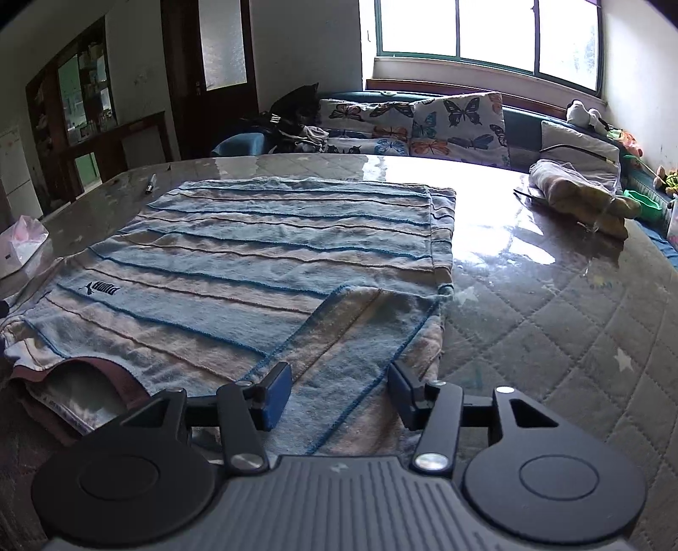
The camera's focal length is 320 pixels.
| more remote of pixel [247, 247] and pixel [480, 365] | pixel [247, 247] |
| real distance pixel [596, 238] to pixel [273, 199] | 43 cm |
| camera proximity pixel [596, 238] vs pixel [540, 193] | pixel [596, 238] |
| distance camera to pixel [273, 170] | 50 cm |
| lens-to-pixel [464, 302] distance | 22 cm |
